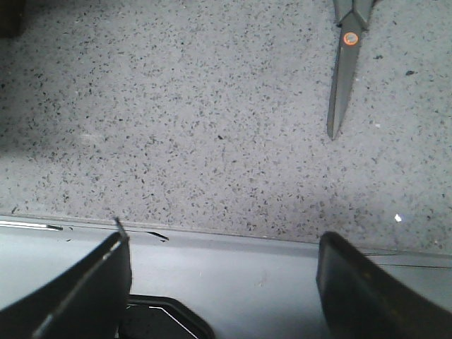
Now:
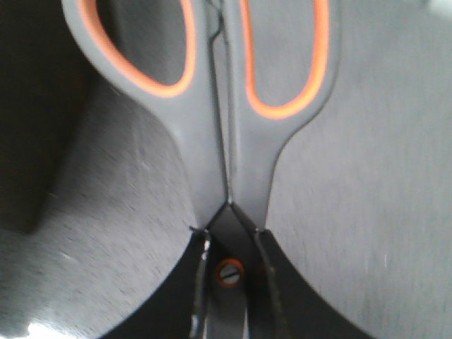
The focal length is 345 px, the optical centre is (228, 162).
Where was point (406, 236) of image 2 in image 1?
out of view
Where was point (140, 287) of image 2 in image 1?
[177, 72]
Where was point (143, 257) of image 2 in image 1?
[172, 40]
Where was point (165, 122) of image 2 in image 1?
moved
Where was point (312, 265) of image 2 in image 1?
[384, 12]
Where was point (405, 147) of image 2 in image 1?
out of view
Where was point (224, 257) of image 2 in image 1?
moved
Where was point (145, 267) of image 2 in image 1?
[177, 50]
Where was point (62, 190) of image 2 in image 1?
out of view
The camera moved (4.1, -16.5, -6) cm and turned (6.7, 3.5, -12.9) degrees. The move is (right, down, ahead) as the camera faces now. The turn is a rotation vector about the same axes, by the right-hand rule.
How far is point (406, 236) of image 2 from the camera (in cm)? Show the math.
In image 1: out of view, so can't triangulate
Depth by eye ≈ 39.0 cm
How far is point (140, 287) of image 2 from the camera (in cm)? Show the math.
In image 1: (177, 72)
Lens distortion: small
With the camera's turn undone = (177, 72) rotated by (-6.7, -3.5, 12.9) degrees = (174, 102)
Parallax in y = 102 - 287 = -185 px
Pixels from centre = 102 - 162 = -60 px
Depth = (focal length × move down - pixels from centre × move ahead) / parallax = (345 × (-16.5) - (-60) × (-6)) / (-185) = (-5692.5 - 360) / (-185) = -6052.5 / (-185) = 32.7 cm
